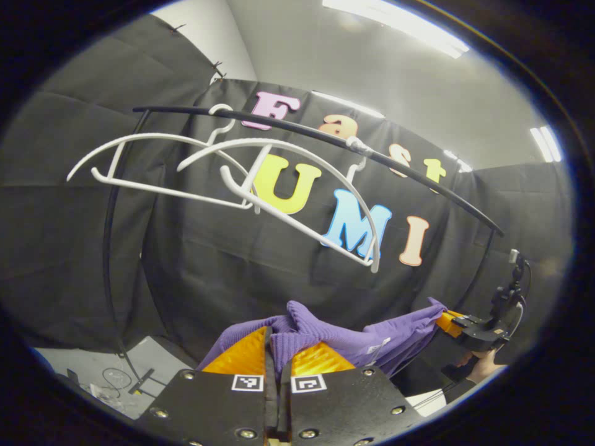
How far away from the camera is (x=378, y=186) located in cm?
102.7

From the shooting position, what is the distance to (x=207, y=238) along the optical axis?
2.808 ft

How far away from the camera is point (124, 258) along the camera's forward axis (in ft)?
2.215

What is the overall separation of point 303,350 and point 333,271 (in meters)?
0.854

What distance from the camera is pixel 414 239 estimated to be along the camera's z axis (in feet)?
3.372

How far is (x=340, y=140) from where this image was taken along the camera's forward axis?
28.5 cm

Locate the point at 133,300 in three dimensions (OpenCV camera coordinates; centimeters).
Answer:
(-86.2, 47.8, 70.7)

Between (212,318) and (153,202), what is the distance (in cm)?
74.5

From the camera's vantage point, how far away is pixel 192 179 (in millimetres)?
873

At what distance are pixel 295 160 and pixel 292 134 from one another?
19.3 centimetres

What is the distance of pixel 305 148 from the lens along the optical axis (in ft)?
3.335

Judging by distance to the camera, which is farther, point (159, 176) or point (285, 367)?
point (159, 176)

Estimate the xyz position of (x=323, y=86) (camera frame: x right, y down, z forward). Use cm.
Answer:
(46.3, -227.8, 223.9)

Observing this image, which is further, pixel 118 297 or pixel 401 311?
pixel 401 311

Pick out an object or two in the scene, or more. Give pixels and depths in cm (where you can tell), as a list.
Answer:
- purple ribbed knit garment [346, 334]
- black rail [309, 133]: 28.7 cm

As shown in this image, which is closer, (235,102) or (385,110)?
(235,102)

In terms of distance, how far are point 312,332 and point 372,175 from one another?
1075 mm

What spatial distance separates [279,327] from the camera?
0.407 ft
